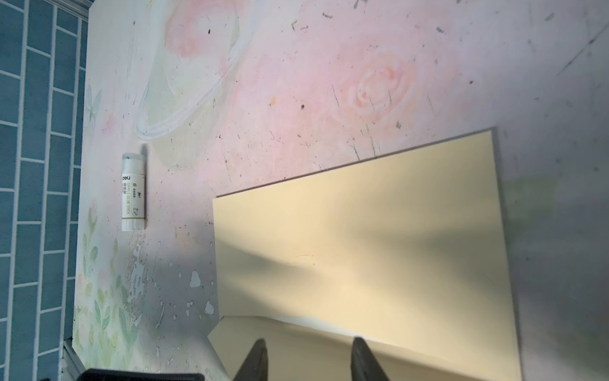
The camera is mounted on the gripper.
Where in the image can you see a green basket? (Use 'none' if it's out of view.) none
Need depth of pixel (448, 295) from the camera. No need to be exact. 12 centimetres.
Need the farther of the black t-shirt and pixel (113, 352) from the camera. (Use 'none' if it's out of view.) none
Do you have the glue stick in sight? Yes.
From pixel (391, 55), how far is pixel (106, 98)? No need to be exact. 54 centimetres.
